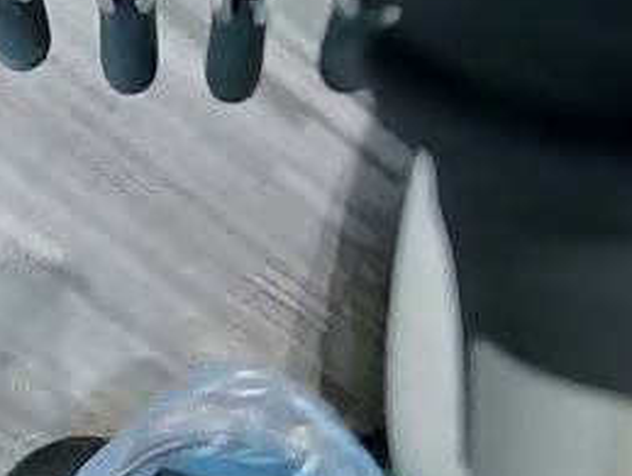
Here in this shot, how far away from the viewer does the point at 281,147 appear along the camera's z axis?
72.4 centimetres

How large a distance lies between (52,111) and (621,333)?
2.038 feet

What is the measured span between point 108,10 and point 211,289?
506 millimetres

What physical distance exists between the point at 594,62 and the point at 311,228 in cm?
67.4

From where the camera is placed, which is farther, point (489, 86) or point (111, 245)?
point (111, 245)

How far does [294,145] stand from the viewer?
731 mm

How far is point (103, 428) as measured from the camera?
0.61 metres

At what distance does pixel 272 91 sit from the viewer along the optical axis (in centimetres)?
72.9

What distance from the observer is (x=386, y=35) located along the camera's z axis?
0.219ft

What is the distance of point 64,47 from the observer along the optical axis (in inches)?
24.86

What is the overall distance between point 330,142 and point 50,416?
363mm

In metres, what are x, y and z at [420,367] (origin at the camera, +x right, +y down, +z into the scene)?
(0.089, 0.112, 0.680)

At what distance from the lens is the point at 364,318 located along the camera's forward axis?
0.74 meters

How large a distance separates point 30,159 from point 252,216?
20.3cm

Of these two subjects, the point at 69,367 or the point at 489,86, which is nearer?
the point at 489,86

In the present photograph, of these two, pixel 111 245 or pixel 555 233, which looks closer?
pixel 555 233

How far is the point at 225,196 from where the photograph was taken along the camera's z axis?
68.6cm

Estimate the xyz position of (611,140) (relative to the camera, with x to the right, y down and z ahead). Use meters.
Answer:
(0.020, -0.007, 0.055)

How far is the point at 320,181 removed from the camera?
2.435 ft

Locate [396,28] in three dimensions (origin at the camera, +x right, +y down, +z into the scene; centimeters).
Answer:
(0.7, -1.8, 6.5)

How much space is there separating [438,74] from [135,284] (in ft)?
1.97
